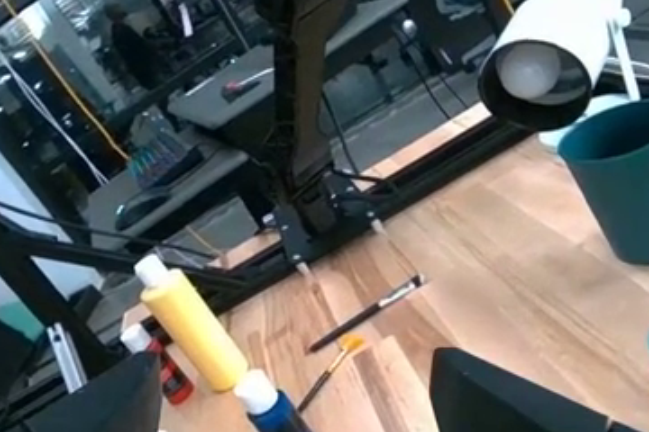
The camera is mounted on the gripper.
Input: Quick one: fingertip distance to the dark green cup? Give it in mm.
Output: around 396 mm
